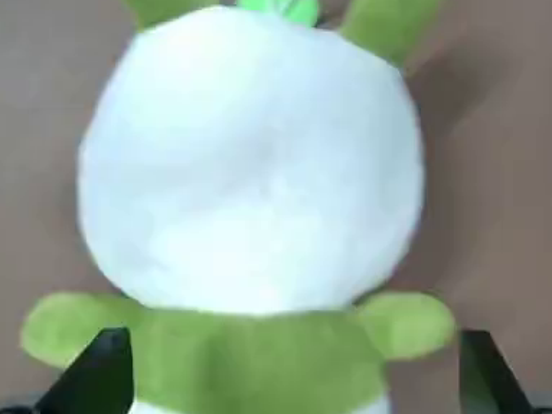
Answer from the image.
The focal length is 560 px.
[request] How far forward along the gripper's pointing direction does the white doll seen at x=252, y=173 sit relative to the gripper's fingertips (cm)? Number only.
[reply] 3.6
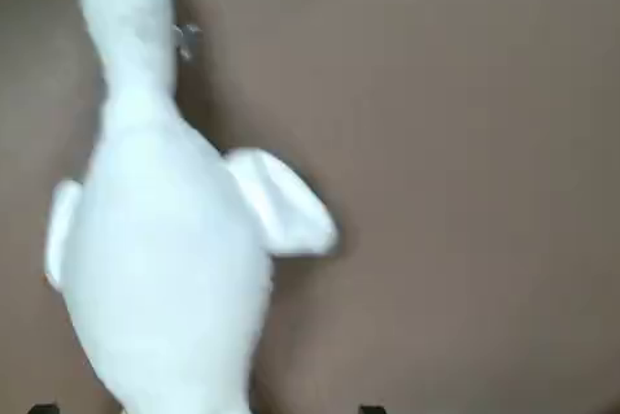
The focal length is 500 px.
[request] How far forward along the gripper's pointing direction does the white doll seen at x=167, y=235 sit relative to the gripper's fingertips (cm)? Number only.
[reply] 6.9
